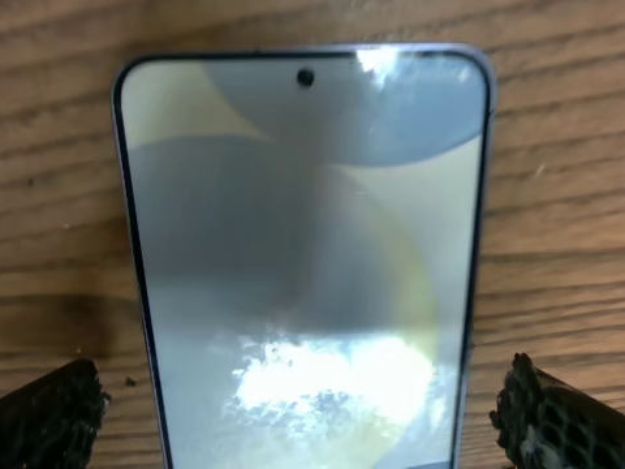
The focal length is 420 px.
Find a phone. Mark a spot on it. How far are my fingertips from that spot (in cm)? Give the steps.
Where the fingertips would meet: pixel (303, 385), depth ~ 9.5 cm
Phone: pixel (302, 154), depth ~ 8.5 cm
Ahead = object depth - fingertip depth = 8.5 - 9.5 = -1.0 cm
Right of the fingertips ~ 0.0 cm
Down from the fingertips ~ -5.0 cm
Total distance = sqrt(ahead**2 + right**2 + down**2) = sqrt((-1.0)**2 + 0.0**2 + (-5.0)**2) = 5.1 cm
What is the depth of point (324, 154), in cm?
8.5
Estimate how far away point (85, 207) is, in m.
0.09
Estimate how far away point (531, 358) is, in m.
0.11
